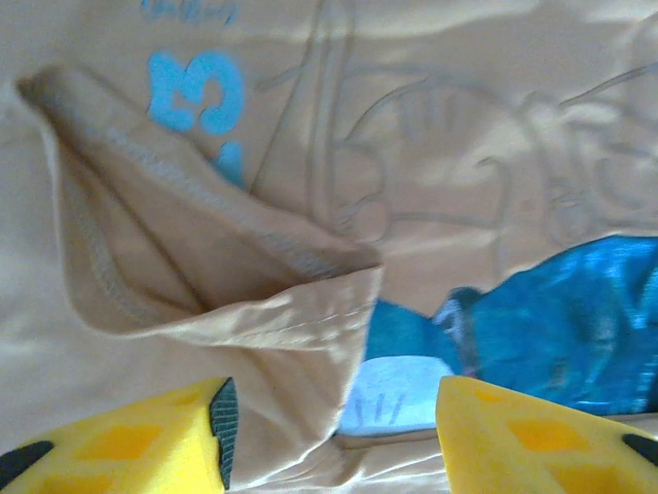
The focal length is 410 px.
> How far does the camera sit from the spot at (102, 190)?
127 millimetres
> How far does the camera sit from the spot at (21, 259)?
132 millimetres
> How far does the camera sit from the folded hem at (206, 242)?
135 millimetres
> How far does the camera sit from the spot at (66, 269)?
128 millimetres
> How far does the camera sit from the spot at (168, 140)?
125 millimetres
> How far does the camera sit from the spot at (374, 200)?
136 millimetres
